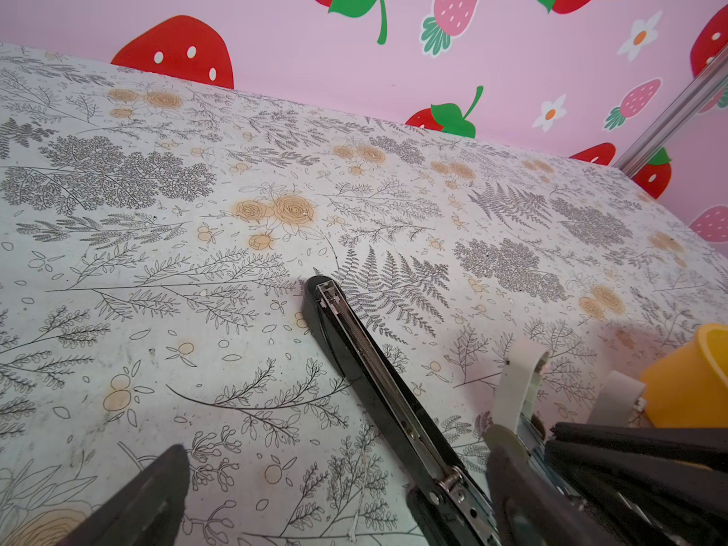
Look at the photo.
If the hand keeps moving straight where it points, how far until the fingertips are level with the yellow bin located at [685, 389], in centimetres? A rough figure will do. About 11 cm
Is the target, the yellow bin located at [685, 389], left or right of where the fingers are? Right
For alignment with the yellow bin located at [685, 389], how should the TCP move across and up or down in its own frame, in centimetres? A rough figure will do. 26 cm right, 8 cm down
